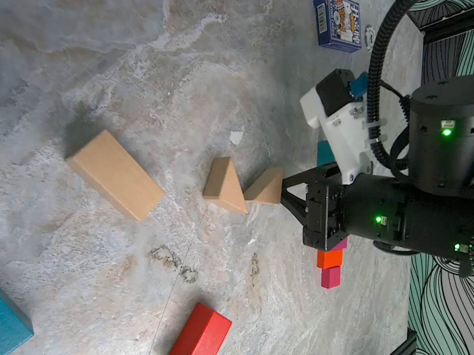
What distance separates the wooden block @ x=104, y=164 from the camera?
about 7.5 inches
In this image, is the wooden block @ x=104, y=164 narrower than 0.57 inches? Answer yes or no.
no
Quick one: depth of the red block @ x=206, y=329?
about 10.1 inches
